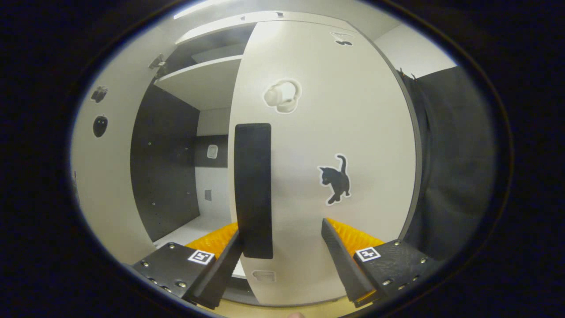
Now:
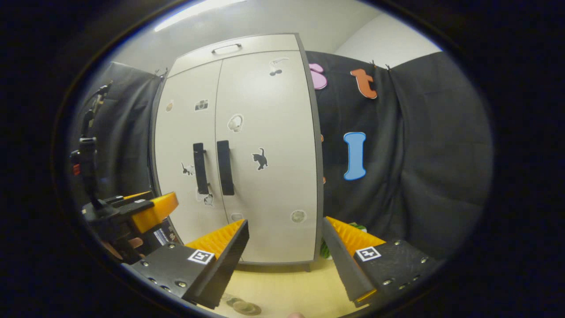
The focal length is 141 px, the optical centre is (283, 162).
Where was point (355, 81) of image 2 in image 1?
hidden
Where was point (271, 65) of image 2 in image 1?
[333, 35]
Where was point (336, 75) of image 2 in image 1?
hidden
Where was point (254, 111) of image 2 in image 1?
[321, 81]
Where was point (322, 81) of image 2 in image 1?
hidden
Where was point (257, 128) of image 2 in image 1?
[330, 111]
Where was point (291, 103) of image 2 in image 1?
[379, 85]
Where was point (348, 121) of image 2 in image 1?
hidden
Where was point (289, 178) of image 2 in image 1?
[375, 216]
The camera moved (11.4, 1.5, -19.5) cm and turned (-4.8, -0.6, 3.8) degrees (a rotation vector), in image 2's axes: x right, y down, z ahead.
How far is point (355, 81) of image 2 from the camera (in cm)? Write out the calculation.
In image 1: hidden, so can't triangulate
Estimated depth ≈ 65.5 cm
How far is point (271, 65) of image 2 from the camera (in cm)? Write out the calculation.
In image 1: (333, 35)
Lens distortion: too large to triangulate
Estimated depth ≈ 31.2 cm
